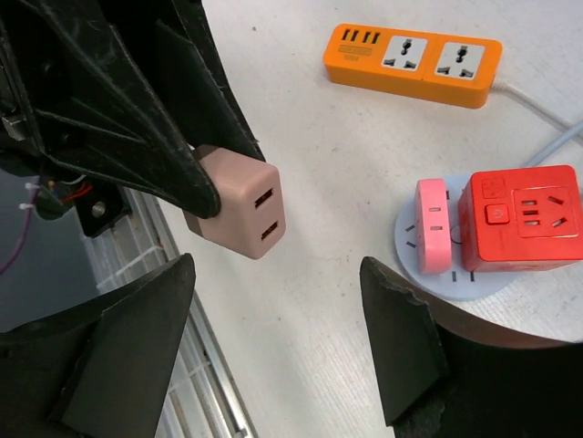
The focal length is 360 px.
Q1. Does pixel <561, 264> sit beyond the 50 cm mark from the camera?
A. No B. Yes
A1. A. No

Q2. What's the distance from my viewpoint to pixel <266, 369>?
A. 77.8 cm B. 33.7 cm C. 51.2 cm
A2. B. 33.7 cm

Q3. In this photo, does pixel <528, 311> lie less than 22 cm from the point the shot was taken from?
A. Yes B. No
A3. B. No

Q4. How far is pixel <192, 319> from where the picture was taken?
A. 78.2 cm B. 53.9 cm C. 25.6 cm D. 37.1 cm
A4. D. 37.1 cm

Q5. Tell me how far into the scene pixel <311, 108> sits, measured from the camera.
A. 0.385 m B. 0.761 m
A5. A. 0.385 m

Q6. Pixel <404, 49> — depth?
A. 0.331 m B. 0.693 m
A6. A. 0.331 m

